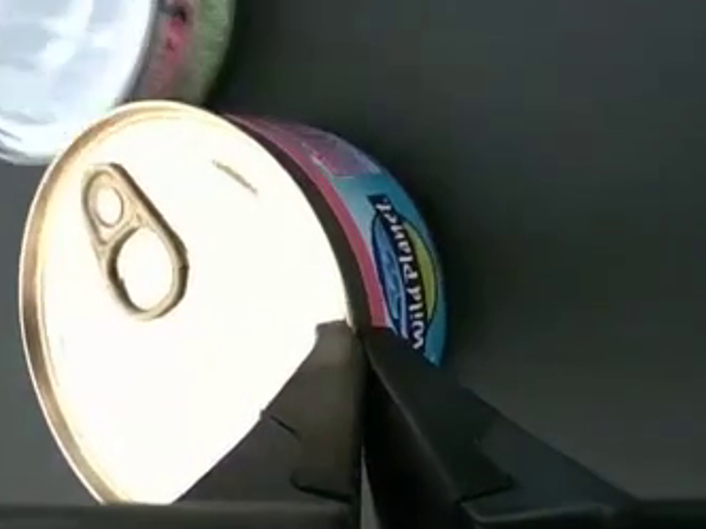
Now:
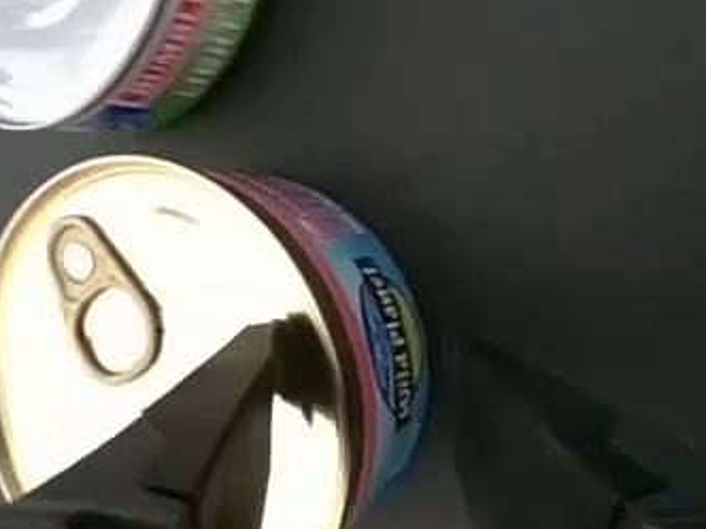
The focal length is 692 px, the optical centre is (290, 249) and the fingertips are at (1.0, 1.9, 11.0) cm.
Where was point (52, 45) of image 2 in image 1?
[54, 81]
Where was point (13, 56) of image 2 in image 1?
[18, 88]
